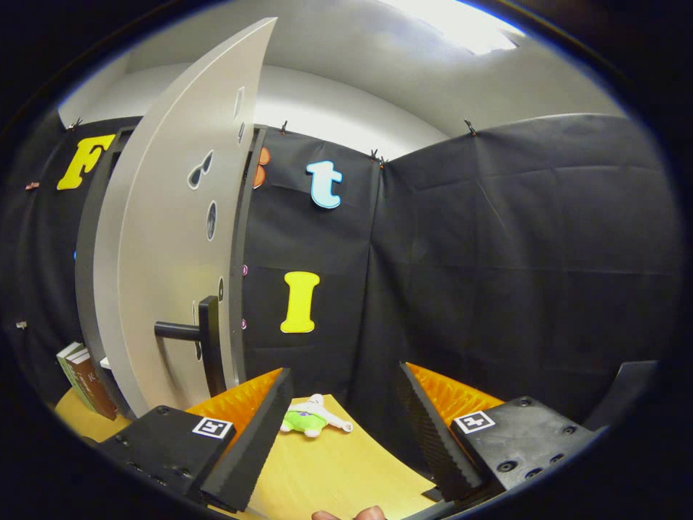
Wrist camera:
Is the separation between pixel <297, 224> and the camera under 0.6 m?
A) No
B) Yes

A) No

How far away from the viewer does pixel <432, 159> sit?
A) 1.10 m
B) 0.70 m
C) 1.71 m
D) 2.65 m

A) 1.10 m

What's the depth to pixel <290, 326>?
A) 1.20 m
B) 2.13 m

A) 1.20 m

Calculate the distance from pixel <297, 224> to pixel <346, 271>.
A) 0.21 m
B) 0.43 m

B) 0.43 m

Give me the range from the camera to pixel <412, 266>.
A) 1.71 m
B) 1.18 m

B) 1.18 m

